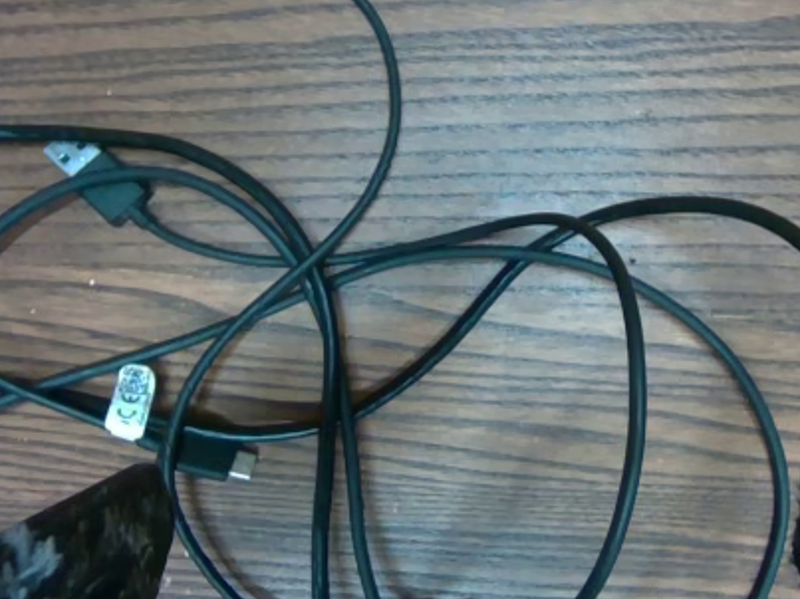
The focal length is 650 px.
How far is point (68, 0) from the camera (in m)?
0.197
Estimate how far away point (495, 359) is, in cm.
20.5
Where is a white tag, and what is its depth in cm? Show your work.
Pixel: (137, 381)
Edge pixels: (122, 436), (141, 365)
Apparent span = sqrt((141 - 122)**2 + (436 - 365)**2) = 73 px
Physical span ~ 2.0 cm
Depth = focal length * physical span / apparent span = 650 * 2.0 / 73 = 17.8 cm
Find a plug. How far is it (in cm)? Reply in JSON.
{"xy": [80, 157], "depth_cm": 19.2}
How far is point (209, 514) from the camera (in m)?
0.198
